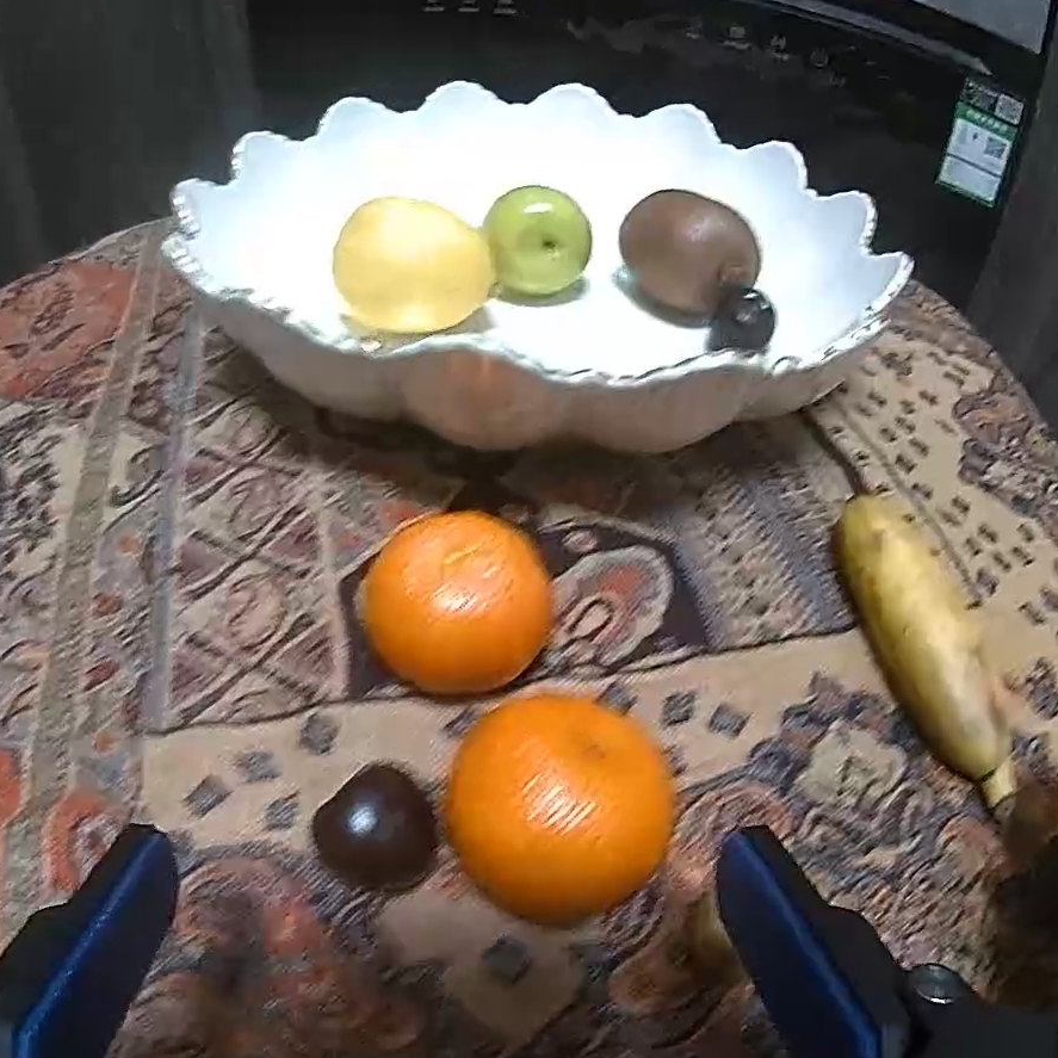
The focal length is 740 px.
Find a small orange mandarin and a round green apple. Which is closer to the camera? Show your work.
Small orange mandarin: pixel (557, 814), depth ≈ 13.1 cm
Round green apple: pixel (537, 233), depth ≈ 26.0 cm
Comparison: 13.1 < 26.0
Closer to the camera: small orange mandarin
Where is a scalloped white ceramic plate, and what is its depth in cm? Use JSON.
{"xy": [511, 394], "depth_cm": 17.7}
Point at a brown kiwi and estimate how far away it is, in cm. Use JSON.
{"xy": [690, 248], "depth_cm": 25.1}
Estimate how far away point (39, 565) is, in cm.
21.7
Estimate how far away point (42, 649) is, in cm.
19.8
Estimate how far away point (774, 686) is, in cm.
18.7
